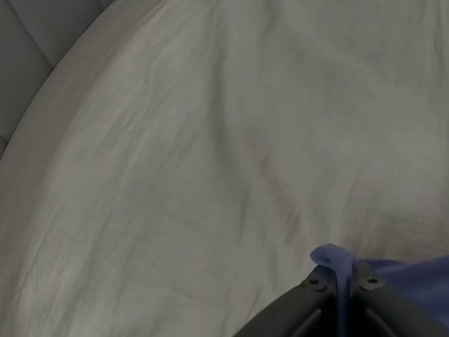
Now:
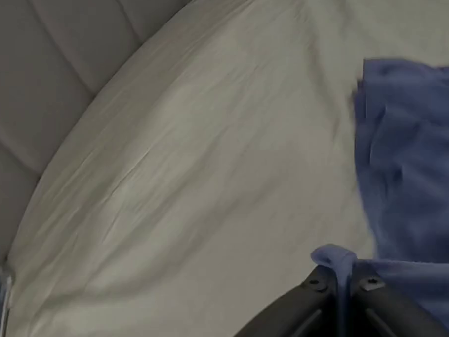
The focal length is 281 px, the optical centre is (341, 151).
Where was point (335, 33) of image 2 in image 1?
[252, 44]
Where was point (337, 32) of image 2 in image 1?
[256, 43]
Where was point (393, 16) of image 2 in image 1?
[336, 12]
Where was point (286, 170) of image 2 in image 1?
[178, 289]
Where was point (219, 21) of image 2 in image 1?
[125, 33]
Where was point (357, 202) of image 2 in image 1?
out of view
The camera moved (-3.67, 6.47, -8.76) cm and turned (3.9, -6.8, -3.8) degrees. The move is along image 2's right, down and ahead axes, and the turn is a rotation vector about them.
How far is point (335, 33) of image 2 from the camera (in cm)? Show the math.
Match in image 1: (252, 44)
Lens distortion: too large to triangulate
Depth ≈ 33.0 cm
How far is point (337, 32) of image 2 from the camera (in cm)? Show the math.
Match in image 1: (256, 43)
Lens distortion: too large to triangulate
Depth ≈ 32.9 cm
